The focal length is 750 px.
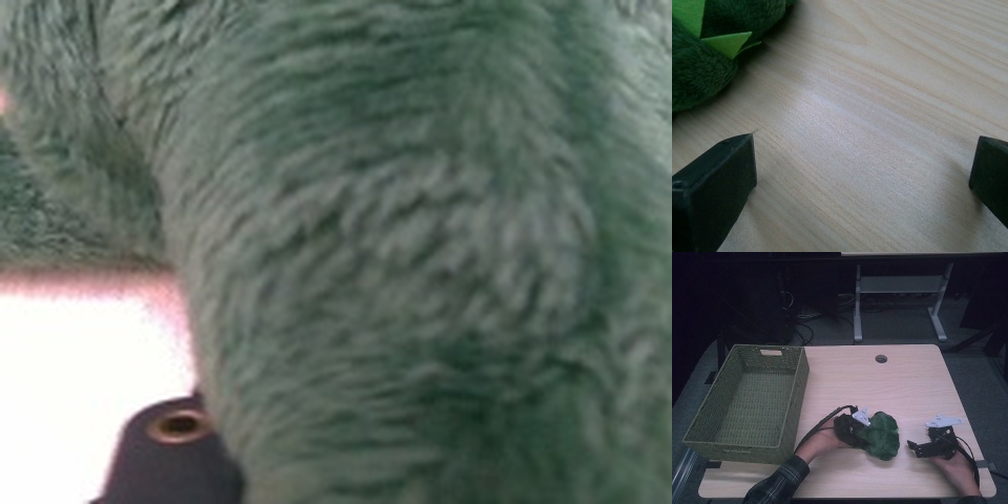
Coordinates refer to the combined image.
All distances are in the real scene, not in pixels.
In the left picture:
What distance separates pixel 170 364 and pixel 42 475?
0.02 m

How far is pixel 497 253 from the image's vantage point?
0.07 m

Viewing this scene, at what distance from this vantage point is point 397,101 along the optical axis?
0.07 meters

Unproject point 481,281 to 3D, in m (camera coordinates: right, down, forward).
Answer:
(0.013, 0.003, 0.066)

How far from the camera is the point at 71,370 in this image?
105 mm

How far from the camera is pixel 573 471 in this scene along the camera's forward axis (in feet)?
0.20

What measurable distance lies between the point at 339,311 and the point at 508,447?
19mm

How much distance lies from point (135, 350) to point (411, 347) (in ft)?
0.16

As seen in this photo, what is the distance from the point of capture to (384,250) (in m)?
0.07

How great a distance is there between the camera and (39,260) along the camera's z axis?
0.10m

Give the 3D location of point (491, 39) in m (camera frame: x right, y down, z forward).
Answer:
(0.015, -0.020, 0.070)

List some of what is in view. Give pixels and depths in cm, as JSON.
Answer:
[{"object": "toy", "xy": [463, 364], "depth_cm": 6.5}]

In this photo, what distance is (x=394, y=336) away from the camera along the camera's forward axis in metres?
0.07

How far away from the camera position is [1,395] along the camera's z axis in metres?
0.11
